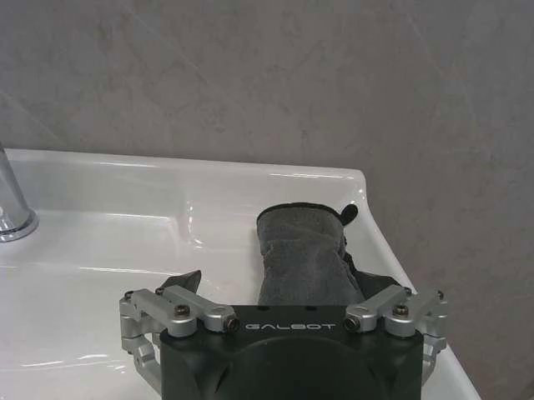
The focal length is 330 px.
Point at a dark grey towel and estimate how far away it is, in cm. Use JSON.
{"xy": [300, 251], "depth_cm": 29.2}
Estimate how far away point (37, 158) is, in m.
0.367
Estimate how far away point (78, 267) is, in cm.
32.4
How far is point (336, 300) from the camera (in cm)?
25.7
